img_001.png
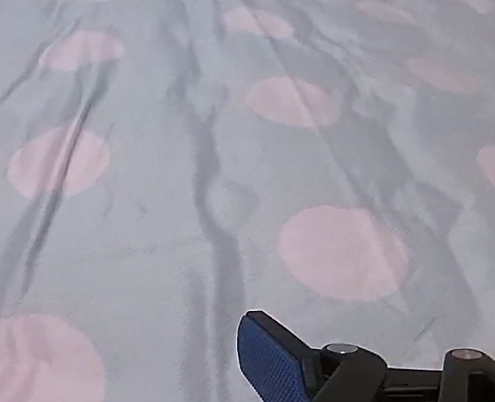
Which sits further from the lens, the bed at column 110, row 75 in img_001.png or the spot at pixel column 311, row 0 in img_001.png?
Between the spot at pixel column 311, row 0 in img_001.png and the bed at column 110, row 75 in img_001.png, the one lying at greater depth is the spot at pixel column 311, row 0 in img_001.png.
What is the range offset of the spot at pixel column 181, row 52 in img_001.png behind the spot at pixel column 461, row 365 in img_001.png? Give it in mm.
The spot at pixel column 181, row 52 in img_001.png is farther from the camera than the spot at pixel column 461, row 365 in img_001.png by 375 millimeters.
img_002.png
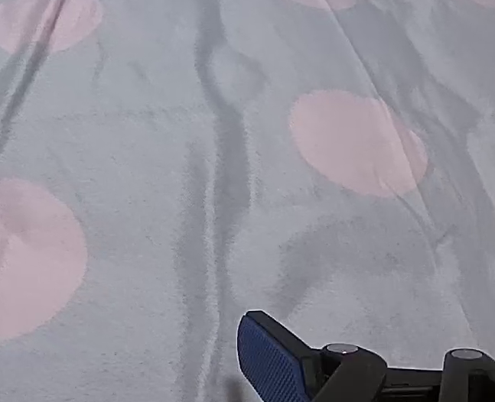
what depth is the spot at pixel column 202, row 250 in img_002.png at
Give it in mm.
The spot at pixel column 202, row 250 in img_002.png appears at a camera distance of 215 millimeters.
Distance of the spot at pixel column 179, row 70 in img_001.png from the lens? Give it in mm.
Measured from the camera, the spot at pixel column 179, row 70 in img_001.png is 445 millimeters away.
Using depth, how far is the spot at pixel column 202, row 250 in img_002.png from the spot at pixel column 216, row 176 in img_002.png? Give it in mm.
The actual distance between the spot at pixel column 202, row 250 in img_002.png and the spot at pixel column 216, row 176 in img_002.png is close to 39 millimeters.
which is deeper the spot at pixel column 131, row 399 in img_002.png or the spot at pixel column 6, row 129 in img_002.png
Comparing the spot at pixel column 131, row 399 in img_002.png with the spot at pixel column 6, row 129 in img_002.png, the object at greater depth is the spot at pixel column 6, row 129 in img_002.png.
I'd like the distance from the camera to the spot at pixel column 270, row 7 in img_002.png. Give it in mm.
By my estimate, the spot at pixel column 270, row 7 in img_002.png is 345 millimeters from the camera.
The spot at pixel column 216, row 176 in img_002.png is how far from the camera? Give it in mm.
The estimated depth of the spot at pixel column 216, row 176 in img_002.png from the camera is 241 millimeters.
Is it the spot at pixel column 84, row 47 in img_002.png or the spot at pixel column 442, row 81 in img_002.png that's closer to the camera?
Comparing the spot at pixel column 84, row 47 in img_002.png with the spot at pixel column 442, row 81 in img_002.png, the nearer to the camera is the spot at pixel column 84, row 47 in img_002.png.
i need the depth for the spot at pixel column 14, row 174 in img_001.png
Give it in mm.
The spot at pixel column 14, row 174 in img_001.png is at a depth of 322 millimeters.
